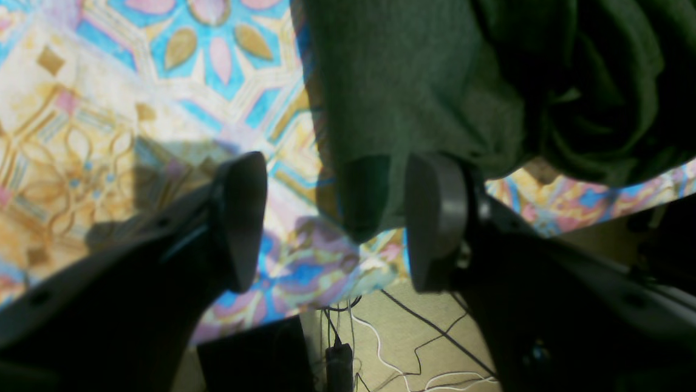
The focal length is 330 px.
Q: Of the dark olive-green knit T-shirt at column 438, row 75 and the spot at column 17, row 343, which lies nearer to the camera?
A: spot at column 17, row 343
Q: Tell me the distance between the spot at column 628, row 207 and the dark olive-green knit T-shirt at column 438, row 75. Report lengths in inches. Roughly is fine. Leave out the unit.
A: 8
Q: How far back from the lens is the colourful patterned tablecloth at column 104, row 124, in inches? Roughly is fine. Leave out the unit.
A: 5
Q: Depth to the spot at column 574, row 155, please. Report lengths in inches. Roughly is fine. Leave out the unit.
A: 7
